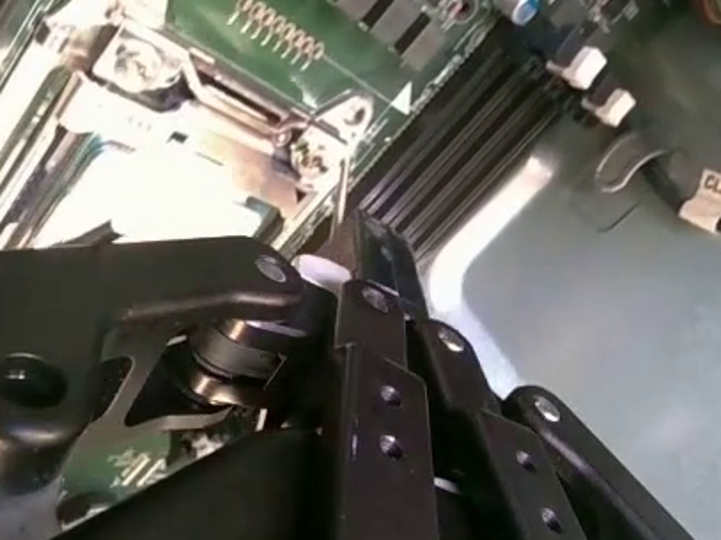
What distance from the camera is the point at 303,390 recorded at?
0.105 metres

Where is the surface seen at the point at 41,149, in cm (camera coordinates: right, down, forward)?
(-5.9, -2.2, 12.8)

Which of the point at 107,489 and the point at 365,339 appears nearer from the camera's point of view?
the point at 365,339

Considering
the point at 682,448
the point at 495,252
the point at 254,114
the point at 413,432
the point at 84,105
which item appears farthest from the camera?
the point at 495,252

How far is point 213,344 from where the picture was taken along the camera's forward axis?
0.102 m

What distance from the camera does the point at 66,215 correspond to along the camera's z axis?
13.6 centimetres

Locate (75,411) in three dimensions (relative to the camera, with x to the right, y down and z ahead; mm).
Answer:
(-29, 14, 69)

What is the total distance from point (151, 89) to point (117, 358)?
0.189 feet

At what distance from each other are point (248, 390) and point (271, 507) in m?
0.036

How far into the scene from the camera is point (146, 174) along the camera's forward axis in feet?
0.447

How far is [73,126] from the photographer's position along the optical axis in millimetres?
122

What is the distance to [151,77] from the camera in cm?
12.4

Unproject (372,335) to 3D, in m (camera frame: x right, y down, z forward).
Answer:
(0.002, 0.010, 0.106)

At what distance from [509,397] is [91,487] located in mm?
157

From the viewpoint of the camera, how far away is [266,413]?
0.111 m

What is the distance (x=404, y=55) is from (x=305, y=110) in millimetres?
24

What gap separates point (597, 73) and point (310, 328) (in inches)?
3.85

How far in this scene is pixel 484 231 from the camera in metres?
0.210

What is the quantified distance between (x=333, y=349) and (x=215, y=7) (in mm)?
69

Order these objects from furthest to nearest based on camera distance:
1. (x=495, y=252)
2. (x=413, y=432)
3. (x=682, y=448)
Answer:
1. (x=495, y=252)
2. (x=682, y=448)
3. (x=413, y=432)

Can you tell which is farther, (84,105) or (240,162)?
(240,162)

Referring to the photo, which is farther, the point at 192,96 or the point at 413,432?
the point at 192,96

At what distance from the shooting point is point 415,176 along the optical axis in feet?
0.600
